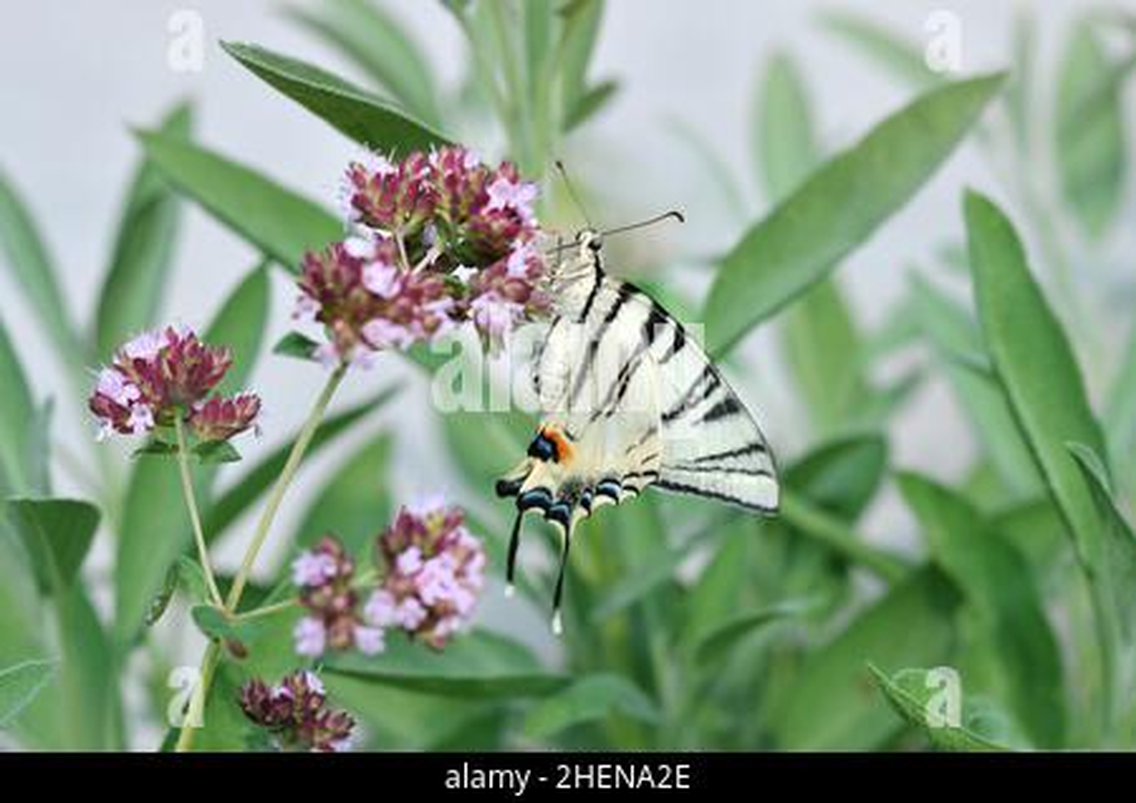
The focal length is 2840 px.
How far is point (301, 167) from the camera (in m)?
0.720
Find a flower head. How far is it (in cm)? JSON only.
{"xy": [170, 387], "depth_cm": 34.4}
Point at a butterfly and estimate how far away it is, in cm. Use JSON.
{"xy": [629, 412], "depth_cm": 37.5}
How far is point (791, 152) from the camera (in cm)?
58.2
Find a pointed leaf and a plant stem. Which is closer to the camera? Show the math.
Pointed leaf: pixel (140, 251), depth ~ 49.3 cm
Plant stem: pixel (284, 488), depth ~ 33.9 cm
Compare the depths: 33.9 < 49.3
Closer to the camera: plant stem
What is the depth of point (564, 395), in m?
0.372
